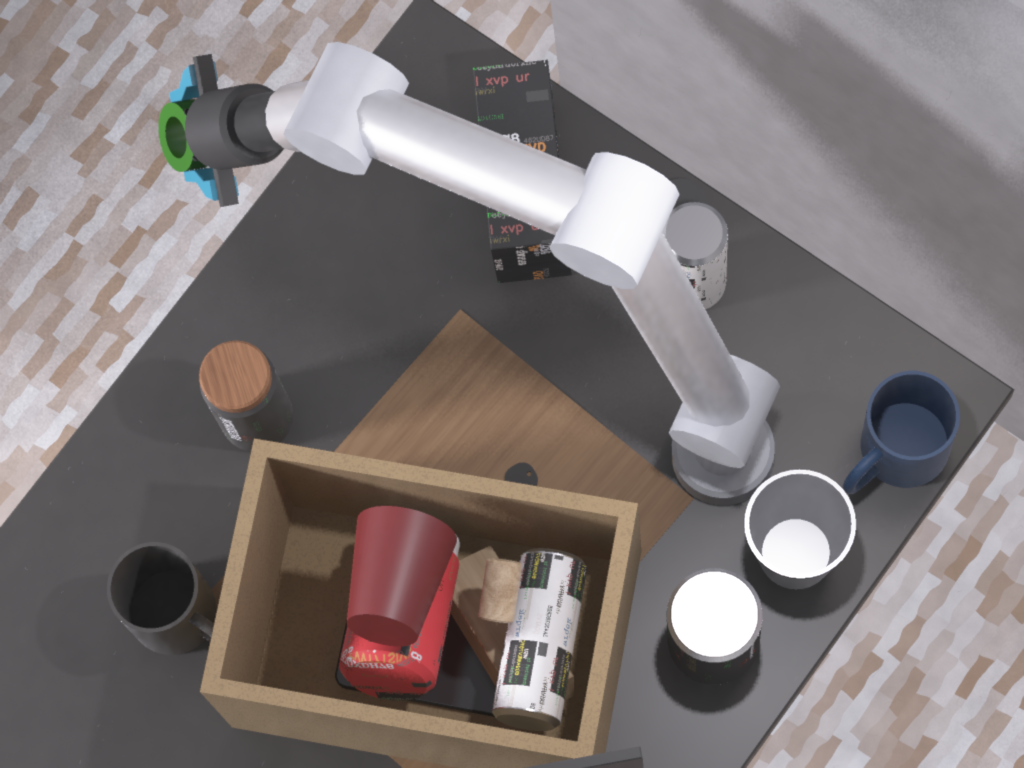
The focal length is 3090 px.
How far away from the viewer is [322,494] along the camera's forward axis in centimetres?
246.8

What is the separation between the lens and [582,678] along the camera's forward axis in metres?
2.48

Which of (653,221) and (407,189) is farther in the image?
(407,189)

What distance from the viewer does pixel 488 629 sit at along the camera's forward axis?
8.004ft

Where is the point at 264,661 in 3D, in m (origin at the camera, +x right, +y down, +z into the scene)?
(-0.201, 0.225, 2.501)

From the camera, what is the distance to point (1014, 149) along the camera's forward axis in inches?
102.07

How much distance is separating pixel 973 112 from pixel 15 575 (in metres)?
0.88

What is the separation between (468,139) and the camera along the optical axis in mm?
2070

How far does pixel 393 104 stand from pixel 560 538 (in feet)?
1.63

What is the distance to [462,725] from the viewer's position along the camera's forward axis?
2.31 metres

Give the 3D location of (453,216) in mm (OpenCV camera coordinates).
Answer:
(-49, -141, 2597)

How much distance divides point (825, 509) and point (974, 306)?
0.62m

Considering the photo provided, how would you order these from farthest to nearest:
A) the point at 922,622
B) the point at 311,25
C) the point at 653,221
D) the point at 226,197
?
the point at 311,25
the point at 922,622
the point at 226,197
the point at 653,221

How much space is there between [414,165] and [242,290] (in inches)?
20.95

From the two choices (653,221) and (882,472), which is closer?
(653,221)

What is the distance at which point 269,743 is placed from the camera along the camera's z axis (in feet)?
8.16

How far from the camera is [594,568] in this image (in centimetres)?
250.6
